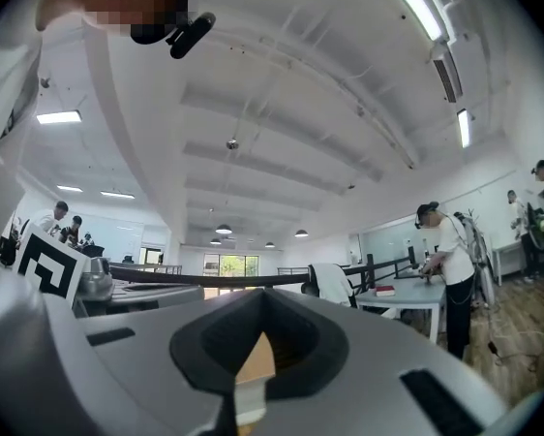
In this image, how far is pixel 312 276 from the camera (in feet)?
3.644

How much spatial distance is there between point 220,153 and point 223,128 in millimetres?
810

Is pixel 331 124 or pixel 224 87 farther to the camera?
pixel 331 124

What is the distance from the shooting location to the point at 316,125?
2.614 m

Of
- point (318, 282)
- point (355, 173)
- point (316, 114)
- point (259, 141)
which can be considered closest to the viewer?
point (318, 282)

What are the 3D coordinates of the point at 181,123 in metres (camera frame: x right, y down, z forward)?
(-1.805, -1.924, 2.327)

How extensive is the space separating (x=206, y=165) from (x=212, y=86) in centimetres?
224.0

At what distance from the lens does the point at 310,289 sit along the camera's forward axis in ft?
3.454

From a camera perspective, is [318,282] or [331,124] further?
[331,124]

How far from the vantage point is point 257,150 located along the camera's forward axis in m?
3.373

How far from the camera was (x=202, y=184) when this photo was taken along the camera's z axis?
14.685 feet

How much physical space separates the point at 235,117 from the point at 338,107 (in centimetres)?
187.8

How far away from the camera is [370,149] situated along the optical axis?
10.327 ft

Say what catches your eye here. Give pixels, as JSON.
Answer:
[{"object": "person", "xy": [449, 265]}]

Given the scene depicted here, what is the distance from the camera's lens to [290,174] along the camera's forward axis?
4258 millimetres

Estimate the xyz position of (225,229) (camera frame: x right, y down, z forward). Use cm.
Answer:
(-154.4, 36.9, 463.7)

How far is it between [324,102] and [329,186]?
316.3 centimetres

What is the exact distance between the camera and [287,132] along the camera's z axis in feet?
8.790
